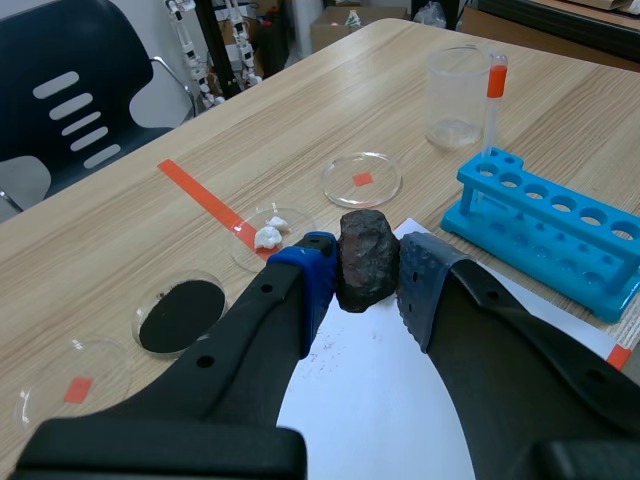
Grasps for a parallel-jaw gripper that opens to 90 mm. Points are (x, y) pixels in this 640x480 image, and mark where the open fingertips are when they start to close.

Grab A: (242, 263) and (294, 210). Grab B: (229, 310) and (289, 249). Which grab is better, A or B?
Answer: A

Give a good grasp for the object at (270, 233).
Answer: [[255, 230], [292, 244]]

